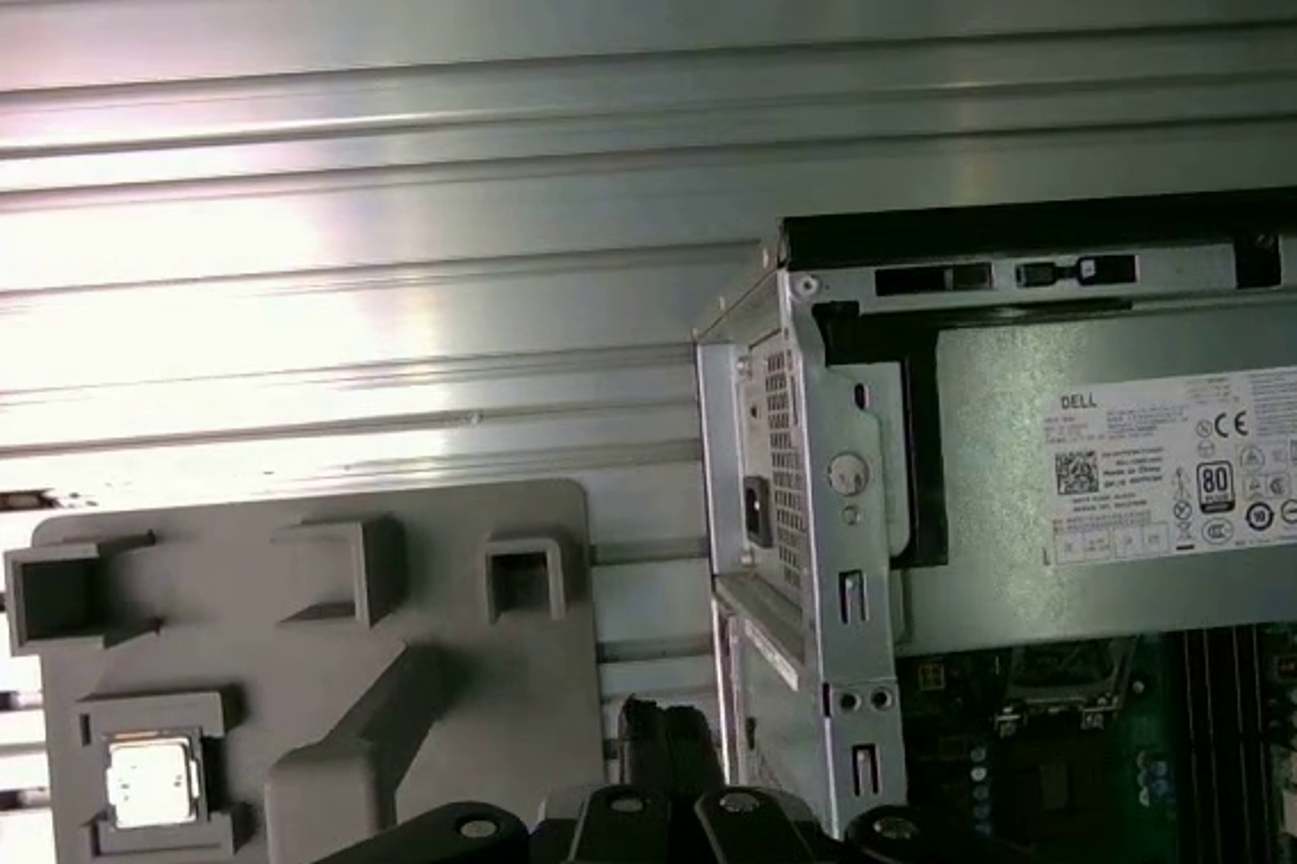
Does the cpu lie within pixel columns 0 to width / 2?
Yes.
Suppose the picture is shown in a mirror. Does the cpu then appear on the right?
Yes.
